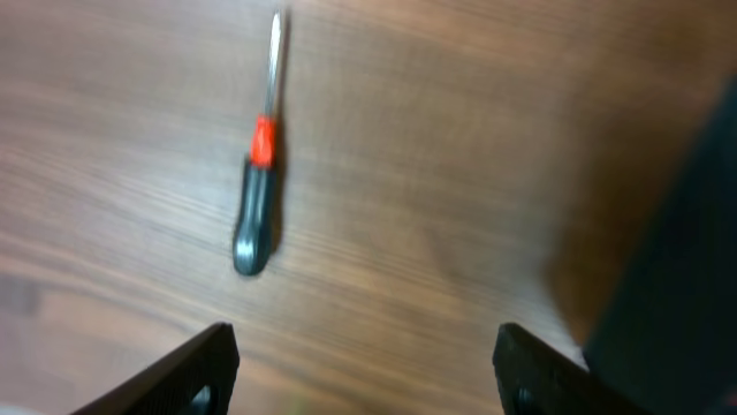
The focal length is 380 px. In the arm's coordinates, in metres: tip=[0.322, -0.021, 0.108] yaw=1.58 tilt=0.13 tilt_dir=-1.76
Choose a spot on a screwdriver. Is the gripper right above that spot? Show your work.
Screwdriver: pixel (251, 238)
Where the gripper would land: (396, 180)
Error right in the picture ≈ -0.077 m
Error up in the picture ≈ -0.032 m
Picture right, in the arm's axes = (cos(yaw), sin(yaw)) = (cos(1.58), sin(1.58)) = (-0.009, 1.000)
Picture up, in the arm's axes = (-sin(yaw), cos(yaw)) = (-1.000, -0.009)
Move = error right · picture right + error up · picture up = -0.077 · (-0.009, 1.000) + (-0.032) · (-1.000, -0.009) = (0.033, -0.077) m
Target = tip + move = (0.322, -0.021) + (0.033, -0.077) = (0.355, -0.098) m
Length of the move = √(0.033² + (-0.077)²) = 0.084 m
Lined up (within 0.02 m)? 0.084 ≥ 0.02, so no
